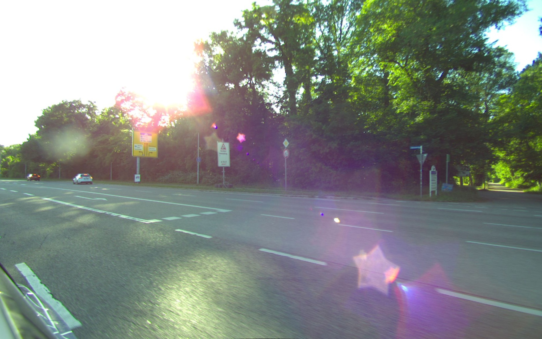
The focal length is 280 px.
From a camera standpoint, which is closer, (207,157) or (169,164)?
(207,157)

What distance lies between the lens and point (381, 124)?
71.3 ft

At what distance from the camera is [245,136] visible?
30.7 m

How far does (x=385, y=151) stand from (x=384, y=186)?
2491 millimetres

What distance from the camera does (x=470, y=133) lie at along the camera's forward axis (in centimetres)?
1978

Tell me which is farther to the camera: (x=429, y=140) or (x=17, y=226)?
(x=429, y=140)

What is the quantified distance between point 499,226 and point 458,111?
18848 mm

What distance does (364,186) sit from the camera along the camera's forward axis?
2093cm

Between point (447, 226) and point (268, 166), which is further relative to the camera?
point (268, 166)

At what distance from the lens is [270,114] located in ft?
97.8

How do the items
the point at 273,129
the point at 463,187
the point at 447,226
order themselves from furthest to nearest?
the point at 273,129
the point at 463,187
the point at 447,226

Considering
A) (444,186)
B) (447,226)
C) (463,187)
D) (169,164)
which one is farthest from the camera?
(169,164)

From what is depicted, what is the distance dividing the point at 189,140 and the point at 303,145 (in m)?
21.3

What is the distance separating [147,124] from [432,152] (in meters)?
51.1

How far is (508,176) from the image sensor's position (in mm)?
68845

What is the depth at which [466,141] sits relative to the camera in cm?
2271

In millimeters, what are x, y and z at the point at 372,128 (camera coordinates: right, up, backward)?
(7864, 2934, -20975)

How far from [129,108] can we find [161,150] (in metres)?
23.5

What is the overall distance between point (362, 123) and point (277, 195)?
28.9 feet

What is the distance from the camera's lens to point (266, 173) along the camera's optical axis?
3404 cm

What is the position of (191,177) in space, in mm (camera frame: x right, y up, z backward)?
(-9084, -1046, -33969)

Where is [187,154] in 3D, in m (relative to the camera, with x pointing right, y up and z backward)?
(-10.81, 1.80, -38.31)

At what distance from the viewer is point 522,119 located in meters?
39.4
